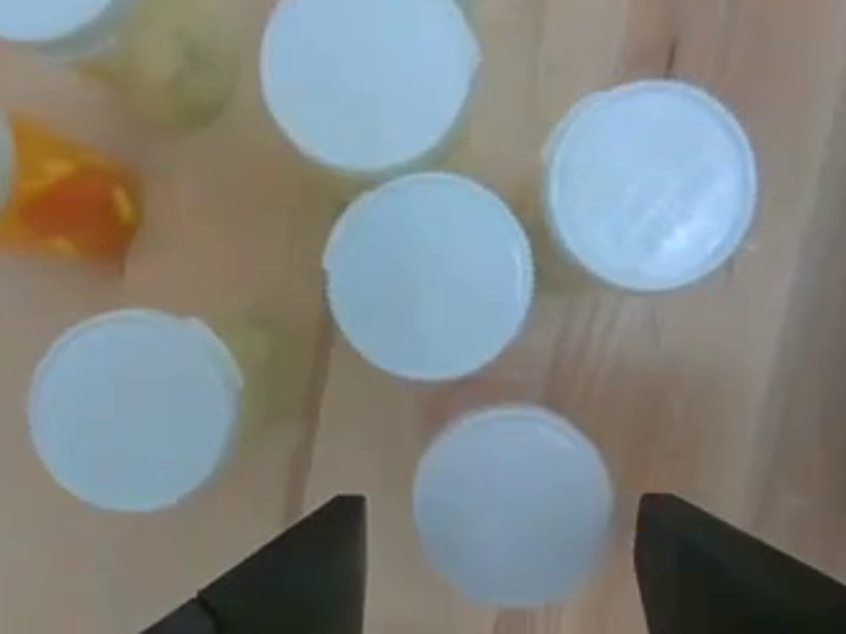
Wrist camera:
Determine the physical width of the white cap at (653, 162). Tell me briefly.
27 mm wide.

